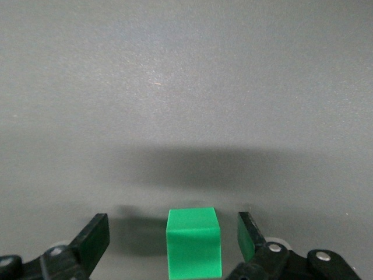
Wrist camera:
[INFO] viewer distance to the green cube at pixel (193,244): 14.3 centimeters
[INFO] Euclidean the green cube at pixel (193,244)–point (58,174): 11.5 centimeters
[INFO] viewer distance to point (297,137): 17.2 centimeters
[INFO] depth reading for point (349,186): 17.6 centimeters
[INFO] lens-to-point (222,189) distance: 17.6 centimeters
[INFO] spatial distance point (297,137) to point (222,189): 7.0 centimeters
